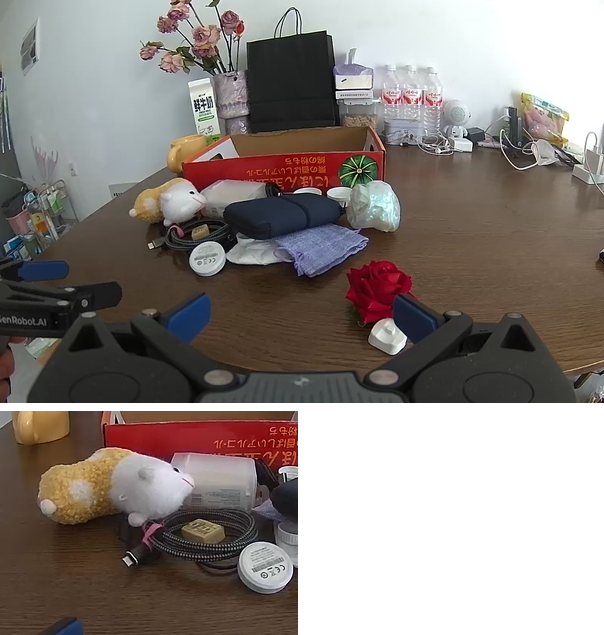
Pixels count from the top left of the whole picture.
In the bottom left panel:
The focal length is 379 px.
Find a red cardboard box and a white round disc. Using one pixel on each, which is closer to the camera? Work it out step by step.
Red cardboard box: at (237, 437), depth ≈ 40.2 cm
White round disc: at (265, 567), depth ≈ 26.7 cm
Compare the depths: 26.7 < 40.2
Closer: white round disc
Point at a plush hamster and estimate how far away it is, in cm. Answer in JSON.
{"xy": [115, 485], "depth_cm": 30.5}
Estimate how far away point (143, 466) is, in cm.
29.8
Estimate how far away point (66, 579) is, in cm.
27.1
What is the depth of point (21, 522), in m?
0.339
